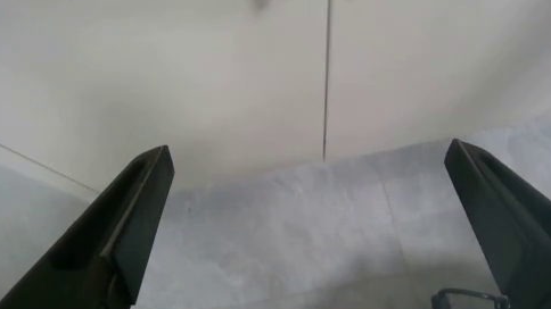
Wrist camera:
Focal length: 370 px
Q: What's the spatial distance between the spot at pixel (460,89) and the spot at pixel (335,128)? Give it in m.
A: roughly 0.170 m
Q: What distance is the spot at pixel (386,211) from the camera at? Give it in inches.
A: Estimated at 28.8 in.
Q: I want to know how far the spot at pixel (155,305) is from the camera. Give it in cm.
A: I'd say 69.7 cm.
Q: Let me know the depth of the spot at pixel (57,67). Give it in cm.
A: It's roughly 32.3 cm from the lens.
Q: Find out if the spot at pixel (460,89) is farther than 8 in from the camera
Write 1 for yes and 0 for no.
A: 1
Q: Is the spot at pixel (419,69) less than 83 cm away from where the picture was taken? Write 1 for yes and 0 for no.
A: 1
